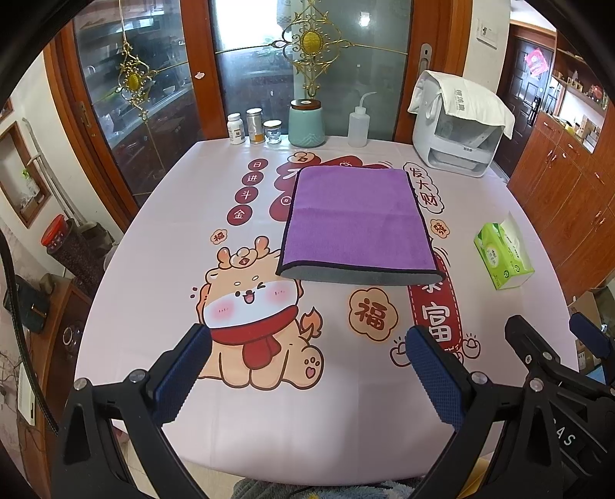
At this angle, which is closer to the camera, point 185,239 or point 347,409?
point 347,409

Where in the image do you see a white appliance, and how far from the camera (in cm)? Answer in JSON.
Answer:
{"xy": [457, 127], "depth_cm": 49.1}

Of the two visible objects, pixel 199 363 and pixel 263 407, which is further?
pixel 263 407

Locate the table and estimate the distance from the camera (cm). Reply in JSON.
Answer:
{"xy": [162, 246], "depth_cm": 44.1}

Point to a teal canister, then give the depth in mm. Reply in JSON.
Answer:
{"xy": [306, 124], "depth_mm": 588}

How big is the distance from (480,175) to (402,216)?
0.427 meters

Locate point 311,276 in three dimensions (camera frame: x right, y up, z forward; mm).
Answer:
(10, -28, 389)

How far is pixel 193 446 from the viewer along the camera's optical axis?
0.748 ft

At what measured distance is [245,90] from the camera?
2.003 feet

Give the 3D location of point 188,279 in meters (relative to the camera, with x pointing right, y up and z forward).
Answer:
(-0.213, -0.035, 0.394)

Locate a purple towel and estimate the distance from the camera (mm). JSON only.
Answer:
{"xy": [356, 223], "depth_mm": 460}

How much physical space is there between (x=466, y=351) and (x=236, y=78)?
92.6 cm

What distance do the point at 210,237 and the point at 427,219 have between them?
0.468 metres

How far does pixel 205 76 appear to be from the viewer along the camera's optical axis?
53.9 cm

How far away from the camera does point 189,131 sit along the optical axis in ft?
2.463

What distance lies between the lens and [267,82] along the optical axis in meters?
0.591

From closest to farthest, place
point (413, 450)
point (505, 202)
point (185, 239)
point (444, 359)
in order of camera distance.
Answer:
point (444, 359) → point (413, 450) → point (185, 239) → point (505, 202)

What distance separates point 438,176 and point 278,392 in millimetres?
672

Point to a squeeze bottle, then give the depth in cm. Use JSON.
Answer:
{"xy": [359, 125], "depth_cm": 60.3}

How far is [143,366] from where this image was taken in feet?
0.965

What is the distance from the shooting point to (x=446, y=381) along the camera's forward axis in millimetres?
68

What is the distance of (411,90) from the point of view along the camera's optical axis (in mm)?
554
